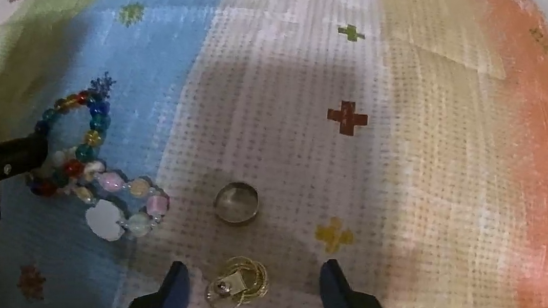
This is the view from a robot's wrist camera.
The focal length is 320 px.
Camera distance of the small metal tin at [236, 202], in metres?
approximately 0.135 m
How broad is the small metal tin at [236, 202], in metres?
approximately 0.020 m
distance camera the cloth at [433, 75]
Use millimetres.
approximately 152 mm
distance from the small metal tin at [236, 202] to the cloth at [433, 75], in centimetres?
approximately 13.1 cm
